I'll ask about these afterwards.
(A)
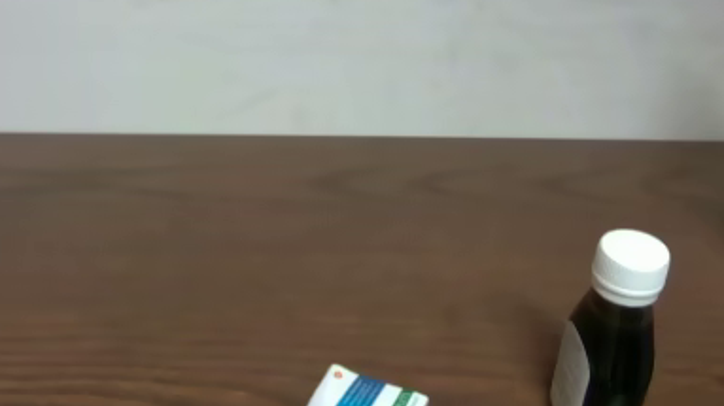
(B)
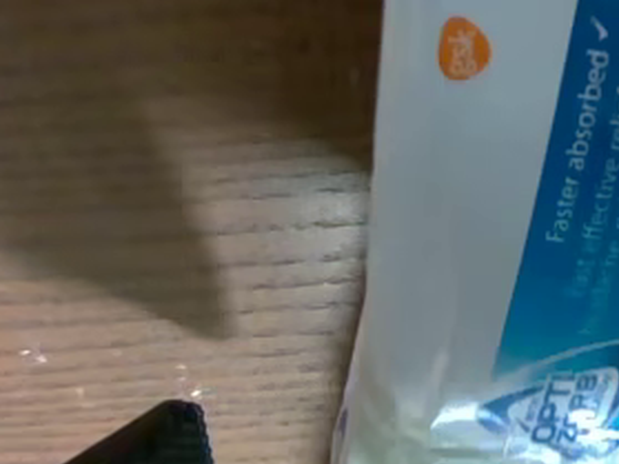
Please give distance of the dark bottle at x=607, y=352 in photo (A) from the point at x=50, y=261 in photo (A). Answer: roughly 37.5 cm
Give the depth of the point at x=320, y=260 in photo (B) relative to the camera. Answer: roughly 10.7 cm
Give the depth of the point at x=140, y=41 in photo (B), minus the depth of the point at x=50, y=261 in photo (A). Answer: -35.3 cm
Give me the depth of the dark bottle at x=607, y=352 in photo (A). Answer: roughly 25.4 cm
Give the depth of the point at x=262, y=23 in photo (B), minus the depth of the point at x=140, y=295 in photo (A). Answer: -32.2 cm
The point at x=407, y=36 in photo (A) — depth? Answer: roughly 57.8 cm
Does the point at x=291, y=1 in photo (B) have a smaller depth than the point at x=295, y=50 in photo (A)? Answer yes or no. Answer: yes
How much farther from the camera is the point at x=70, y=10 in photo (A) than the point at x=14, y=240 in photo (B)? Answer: 47.0 cm
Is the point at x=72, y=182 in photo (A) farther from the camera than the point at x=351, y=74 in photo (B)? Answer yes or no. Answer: yes
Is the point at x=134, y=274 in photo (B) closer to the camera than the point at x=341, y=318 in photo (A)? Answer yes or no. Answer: yes
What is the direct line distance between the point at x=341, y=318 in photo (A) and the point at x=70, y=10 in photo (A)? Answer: roughly 40.0 cm
